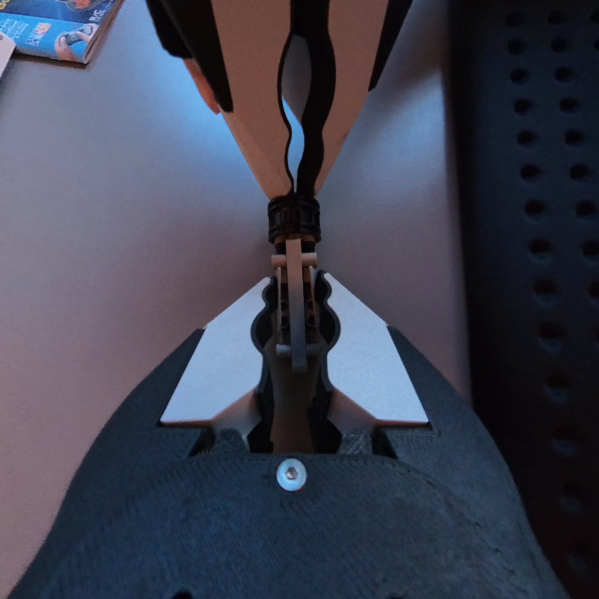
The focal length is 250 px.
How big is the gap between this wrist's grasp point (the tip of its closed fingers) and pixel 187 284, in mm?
72

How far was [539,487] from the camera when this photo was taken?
0.351ft

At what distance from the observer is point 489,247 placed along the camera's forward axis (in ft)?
0.44

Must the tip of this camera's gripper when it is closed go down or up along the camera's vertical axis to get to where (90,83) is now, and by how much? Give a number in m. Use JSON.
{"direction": "up", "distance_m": 0.161}

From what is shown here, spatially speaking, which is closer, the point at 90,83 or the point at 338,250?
the point at 338,250

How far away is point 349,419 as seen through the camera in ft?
0.22

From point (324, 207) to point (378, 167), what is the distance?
0.05m

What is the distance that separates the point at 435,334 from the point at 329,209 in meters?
0.10

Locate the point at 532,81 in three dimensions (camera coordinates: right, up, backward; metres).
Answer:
(0.135, 0.126, -0.146)

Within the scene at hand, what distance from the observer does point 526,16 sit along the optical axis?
0.508ft

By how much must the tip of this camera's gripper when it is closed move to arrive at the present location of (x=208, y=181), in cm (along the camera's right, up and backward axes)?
(-6.3, 6.9, -2.4)

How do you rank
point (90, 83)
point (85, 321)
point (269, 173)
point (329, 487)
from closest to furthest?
point (329, 487) < point (269, 173) < point (85, 321) < point (90, 83)

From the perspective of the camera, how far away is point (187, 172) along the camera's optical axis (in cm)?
17.9

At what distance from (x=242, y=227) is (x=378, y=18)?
4.50 inches

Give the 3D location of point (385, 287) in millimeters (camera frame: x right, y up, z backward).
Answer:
(51, 7, -151)

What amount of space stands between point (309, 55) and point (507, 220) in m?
0.13

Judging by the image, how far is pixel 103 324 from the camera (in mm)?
161

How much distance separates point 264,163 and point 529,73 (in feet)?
0.56

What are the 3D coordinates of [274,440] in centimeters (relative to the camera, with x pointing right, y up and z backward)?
(-1.4, -7.8, -13.8)

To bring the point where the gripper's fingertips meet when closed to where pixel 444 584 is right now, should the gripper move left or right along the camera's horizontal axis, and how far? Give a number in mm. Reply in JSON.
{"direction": "right", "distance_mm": 22}

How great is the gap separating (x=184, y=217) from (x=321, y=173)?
0.335 feet

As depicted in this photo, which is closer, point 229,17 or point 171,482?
point 171,482

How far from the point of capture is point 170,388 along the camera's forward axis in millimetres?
72

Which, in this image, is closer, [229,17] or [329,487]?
[329,487]

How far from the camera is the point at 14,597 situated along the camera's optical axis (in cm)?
4.0

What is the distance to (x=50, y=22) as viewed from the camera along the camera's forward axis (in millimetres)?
216

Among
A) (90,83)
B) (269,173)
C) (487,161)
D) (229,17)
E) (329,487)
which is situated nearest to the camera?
(329,487)
